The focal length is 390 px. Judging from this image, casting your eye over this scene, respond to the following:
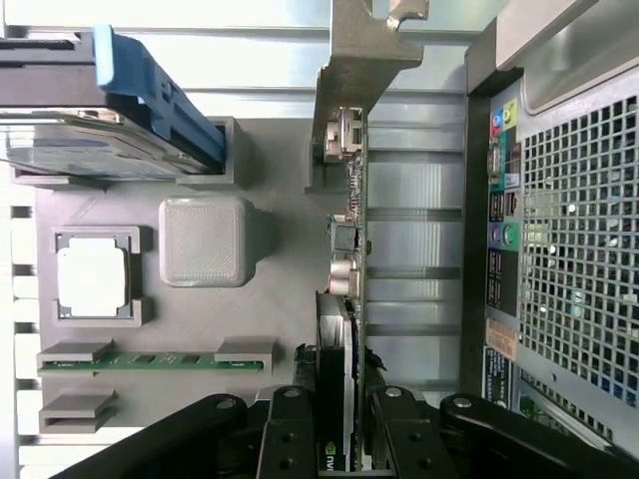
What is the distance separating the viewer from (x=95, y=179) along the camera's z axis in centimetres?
24.5

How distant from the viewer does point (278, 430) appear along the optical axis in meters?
0.086

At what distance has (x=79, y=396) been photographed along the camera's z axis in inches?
10.18

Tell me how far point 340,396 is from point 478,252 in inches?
6.54

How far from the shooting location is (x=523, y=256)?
0.690ft

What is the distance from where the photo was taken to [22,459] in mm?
274

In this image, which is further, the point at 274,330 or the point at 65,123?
the point at 274,330

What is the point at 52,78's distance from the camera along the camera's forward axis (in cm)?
11.0

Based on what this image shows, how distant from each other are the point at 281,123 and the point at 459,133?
121 mm

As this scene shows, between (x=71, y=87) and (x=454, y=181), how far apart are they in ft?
0.743

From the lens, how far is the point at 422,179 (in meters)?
0.267

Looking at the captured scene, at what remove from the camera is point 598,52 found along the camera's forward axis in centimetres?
15.9

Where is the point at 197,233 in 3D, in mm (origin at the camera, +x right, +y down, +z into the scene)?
(-37, -3, 121)

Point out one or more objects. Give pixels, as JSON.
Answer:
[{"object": "silvery metal bracket", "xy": [350, 70]}, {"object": "gpu", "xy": [350, 250]}]

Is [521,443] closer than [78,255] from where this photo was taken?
Yes

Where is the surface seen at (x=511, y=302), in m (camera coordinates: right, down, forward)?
(0.110, 0.033, 0.222)

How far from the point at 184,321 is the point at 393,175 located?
6.79 inches

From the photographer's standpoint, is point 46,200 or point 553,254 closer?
point 553,254
